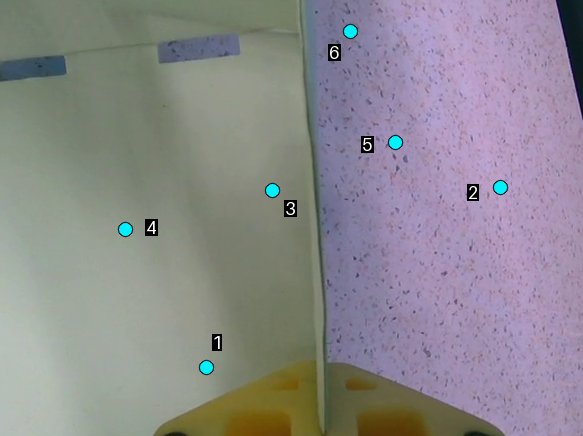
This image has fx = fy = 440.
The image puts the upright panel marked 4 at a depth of 15 cm.
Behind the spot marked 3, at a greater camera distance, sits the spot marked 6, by 4 cm.
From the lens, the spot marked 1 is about 16 cm away.
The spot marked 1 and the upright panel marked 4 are 6 cm apart.
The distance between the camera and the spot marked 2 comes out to 30 cm.
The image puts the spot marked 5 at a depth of 24 cm.
